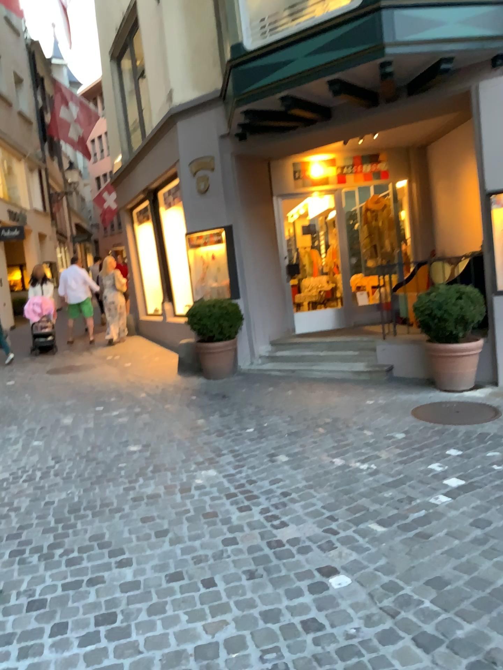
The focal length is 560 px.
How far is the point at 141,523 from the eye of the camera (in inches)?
124

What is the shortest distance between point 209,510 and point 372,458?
1277mm

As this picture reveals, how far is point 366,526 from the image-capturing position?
2.91 m

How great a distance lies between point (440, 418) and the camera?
4711 mm

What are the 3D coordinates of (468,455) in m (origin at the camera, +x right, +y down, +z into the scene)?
(1.49, 0.87, 3.81)

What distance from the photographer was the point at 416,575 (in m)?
2.42

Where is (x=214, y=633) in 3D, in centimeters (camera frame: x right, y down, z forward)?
(-14, 118, 216)

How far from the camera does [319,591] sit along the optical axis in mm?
2377

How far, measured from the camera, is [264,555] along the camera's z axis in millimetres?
2713

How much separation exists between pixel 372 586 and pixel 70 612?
1278 millimetres

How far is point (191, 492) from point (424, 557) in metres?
1.55

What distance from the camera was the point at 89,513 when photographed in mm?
3352

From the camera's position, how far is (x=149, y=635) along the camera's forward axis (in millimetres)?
2172

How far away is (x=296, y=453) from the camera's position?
164 inches

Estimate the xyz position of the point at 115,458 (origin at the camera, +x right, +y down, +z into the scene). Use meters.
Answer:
(-1.06, 1.02, 4.39)
